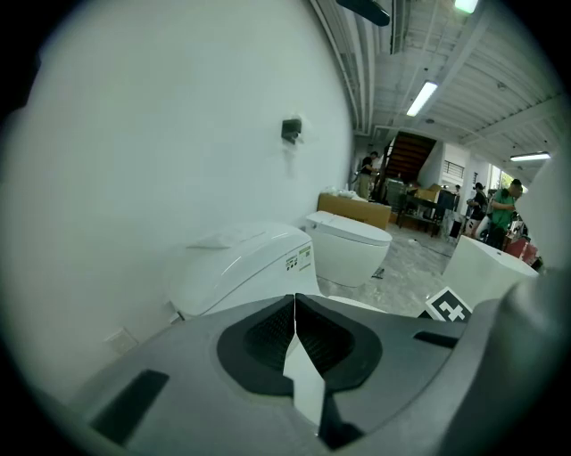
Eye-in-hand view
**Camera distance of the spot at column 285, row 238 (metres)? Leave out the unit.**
0.324

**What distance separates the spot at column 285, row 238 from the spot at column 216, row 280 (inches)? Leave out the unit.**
7.2

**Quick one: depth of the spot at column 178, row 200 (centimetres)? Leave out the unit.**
33.7

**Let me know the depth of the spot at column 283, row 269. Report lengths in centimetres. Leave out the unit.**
33.1

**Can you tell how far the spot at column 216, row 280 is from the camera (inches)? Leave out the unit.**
7.2

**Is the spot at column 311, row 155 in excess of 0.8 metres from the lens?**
Yep.

